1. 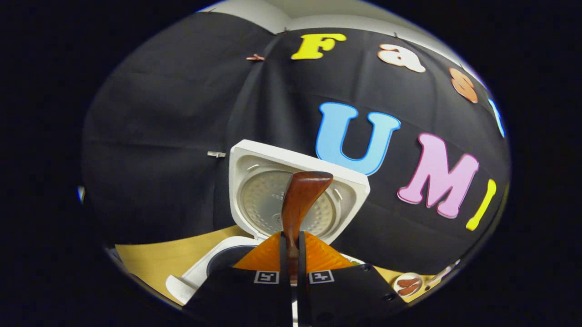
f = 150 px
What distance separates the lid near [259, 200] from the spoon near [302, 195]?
Straight line: 6.1 inches.
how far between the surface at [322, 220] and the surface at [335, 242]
It comes to 18.5 inches.
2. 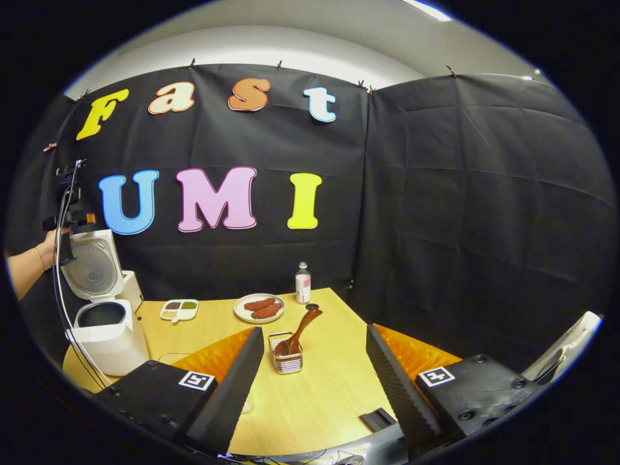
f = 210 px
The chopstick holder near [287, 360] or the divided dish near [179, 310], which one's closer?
Pretty sure it's the chopstick holder.
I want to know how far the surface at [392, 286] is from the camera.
The surface at [392, 286] sits about 38.1 inches away.
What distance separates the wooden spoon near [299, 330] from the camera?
Depth: 18.0 inches.
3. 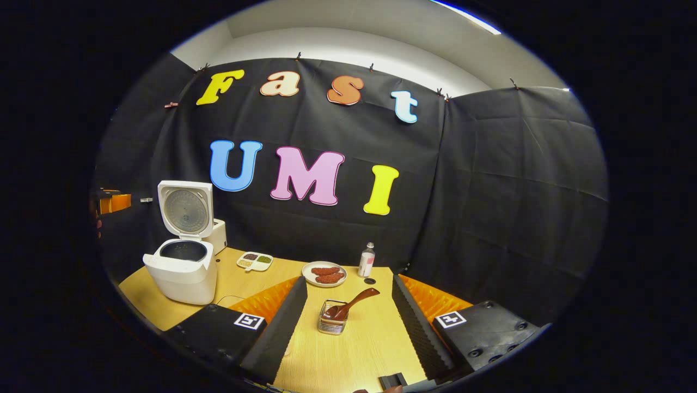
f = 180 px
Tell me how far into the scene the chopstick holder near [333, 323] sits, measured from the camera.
Close to 14.0 inches.
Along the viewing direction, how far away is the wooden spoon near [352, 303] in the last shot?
I'd estimate 16.3 inches.
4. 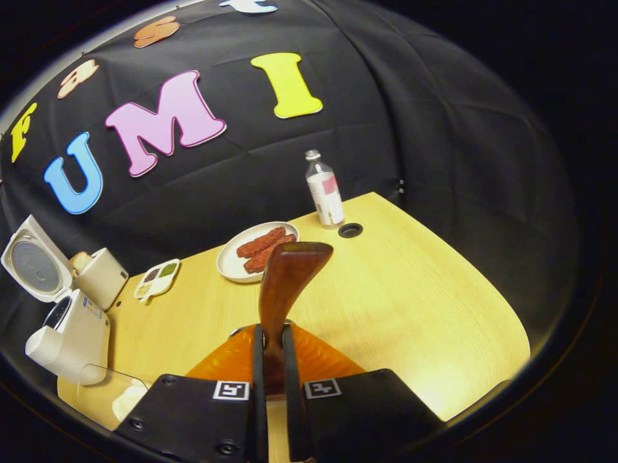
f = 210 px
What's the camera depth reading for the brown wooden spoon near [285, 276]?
It's 3.9 inches away.
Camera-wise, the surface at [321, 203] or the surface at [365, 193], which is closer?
The surface at [321, 203] is closer to the camera.
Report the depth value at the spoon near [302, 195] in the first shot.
About 4.3 inches from the camera.
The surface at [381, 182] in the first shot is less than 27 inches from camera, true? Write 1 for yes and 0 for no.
1
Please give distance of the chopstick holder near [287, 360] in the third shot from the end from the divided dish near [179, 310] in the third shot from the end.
20.2 inches
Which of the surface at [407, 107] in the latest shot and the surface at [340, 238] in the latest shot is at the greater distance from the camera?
The more distant is the surface at [407, 107] in the latest shot.
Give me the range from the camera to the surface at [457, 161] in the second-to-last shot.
Roughly 34.7 inches from the viewpoint.
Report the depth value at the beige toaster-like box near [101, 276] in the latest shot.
Somewhere near 15.3 inches.
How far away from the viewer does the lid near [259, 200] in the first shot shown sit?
Roughly 9.6 inches.
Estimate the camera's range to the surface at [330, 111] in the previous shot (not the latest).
That's 33.7 inches.
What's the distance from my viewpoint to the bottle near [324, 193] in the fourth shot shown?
That's 16.2 inches.
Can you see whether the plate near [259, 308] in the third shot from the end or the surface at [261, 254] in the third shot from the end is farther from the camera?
My answer is the surface at [261, 254] in the third shot from the end.
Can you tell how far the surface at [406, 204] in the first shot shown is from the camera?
Depth: 16.4 inches.
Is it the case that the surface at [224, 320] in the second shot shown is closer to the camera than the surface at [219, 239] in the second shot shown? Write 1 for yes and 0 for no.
1
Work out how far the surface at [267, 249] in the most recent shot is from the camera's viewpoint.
I'd estimate 17.5 inches.
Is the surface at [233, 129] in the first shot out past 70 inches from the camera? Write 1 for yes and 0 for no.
0
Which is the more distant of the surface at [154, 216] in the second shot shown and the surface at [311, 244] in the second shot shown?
The surface at [311, 244] in the second shot shown is further.
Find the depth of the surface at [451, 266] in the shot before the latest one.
It's 30.6 inches away.
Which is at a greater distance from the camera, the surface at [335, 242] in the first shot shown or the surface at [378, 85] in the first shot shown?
The surface at [335, 242] in the first shot shown sits farther back.
